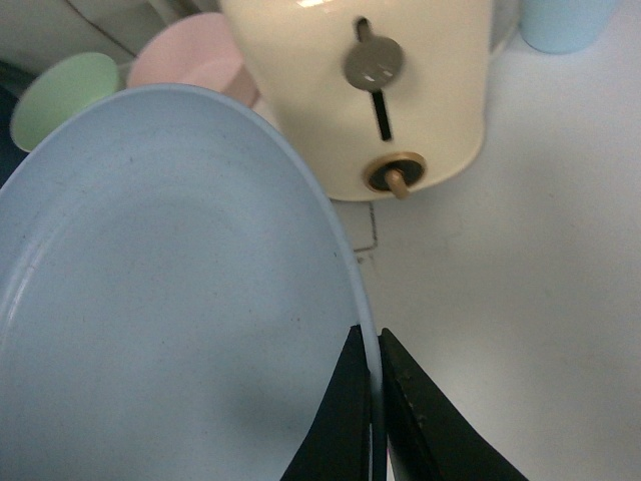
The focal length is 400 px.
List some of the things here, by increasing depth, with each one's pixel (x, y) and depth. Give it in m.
1. cream toaster: [380, 98], 0.192 m
2. light blue cup: [550, 26], 0.282 m
3. pink cup: [200, 49], 0.388 m
4. green cup: [76, 82], 0.407 m

